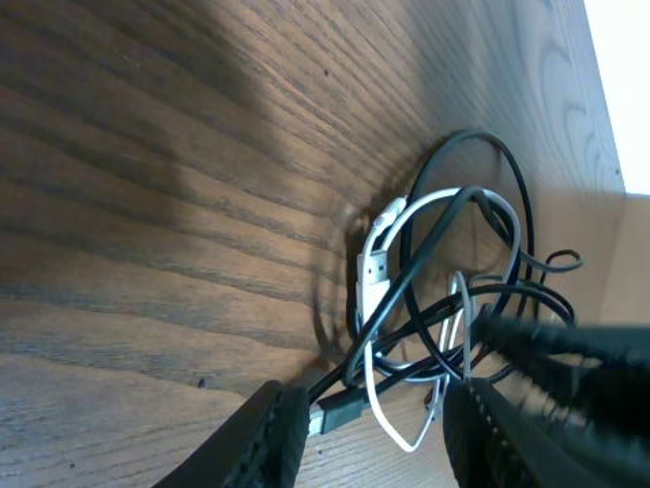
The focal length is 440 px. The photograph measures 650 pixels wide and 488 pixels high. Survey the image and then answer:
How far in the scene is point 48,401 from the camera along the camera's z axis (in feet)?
0.352

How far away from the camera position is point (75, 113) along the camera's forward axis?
102 millimetres

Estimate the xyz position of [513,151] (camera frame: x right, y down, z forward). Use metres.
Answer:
(0.143, -0.070, 0.322)

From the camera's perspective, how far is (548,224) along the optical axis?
439 millimetres

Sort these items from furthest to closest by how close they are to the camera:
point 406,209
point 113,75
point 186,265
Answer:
1. point 406,209
2. point 186,265
3. point 113,75

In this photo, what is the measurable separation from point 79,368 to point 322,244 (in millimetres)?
88

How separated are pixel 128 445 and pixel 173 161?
0.252 feet

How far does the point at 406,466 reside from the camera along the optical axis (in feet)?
0.869

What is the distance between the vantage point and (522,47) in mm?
303

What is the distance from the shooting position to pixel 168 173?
0.394 feet

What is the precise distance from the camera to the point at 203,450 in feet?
0.215

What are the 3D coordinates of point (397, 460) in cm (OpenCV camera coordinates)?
(4.2, 12.6, 25.3)

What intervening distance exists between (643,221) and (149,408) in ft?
3.576

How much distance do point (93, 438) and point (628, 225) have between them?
1.101 meters

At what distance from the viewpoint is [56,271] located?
0.104 meters

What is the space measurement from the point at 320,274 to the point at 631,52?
57.2 cm

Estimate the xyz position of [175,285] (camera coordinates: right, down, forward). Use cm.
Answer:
(-4.1, 1.1, 12.7)

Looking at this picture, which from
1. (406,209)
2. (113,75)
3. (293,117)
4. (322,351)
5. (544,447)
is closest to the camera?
(544,447)

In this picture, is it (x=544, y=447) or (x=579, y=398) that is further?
(x=579, y=398)

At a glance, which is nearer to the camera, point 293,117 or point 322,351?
point 293,117

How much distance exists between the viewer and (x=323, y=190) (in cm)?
16.7

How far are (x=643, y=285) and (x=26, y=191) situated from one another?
110.4 centimetres

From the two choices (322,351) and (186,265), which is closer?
(186,265)
